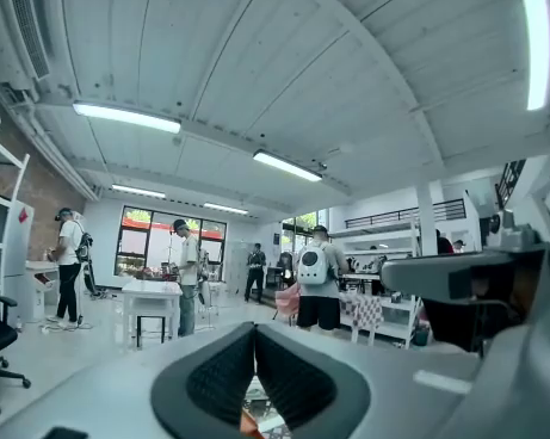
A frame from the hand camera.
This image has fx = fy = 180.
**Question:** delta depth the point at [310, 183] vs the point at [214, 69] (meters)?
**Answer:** 2.34 m.

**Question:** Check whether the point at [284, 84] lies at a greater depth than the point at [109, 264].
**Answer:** No.

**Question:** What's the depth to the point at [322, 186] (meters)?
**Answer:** 3.88 m.

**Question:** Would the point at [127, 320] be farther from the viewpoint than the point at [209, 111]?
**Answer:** No.

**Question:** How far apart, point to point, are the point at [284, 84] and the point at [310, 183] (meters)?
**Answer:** 2.30 m.

